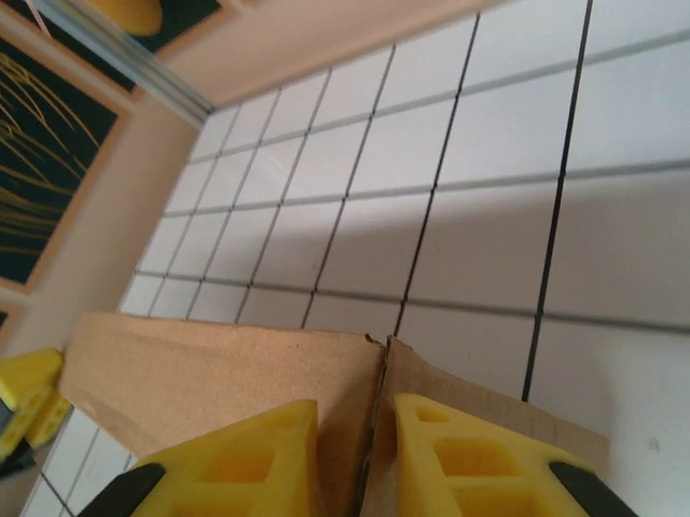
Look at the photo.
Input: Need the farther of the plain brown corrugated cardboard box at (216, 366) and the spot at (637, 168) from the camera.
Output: spot at (637, 168)
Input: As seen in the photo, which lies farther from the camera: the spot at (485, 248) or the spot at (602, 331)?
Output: spot at (485, 248)
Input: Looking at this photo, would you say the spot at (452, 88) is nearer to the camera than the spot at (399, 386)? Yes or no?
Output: no
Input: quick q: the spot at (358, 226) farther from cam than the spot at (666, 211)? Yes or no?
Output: yes
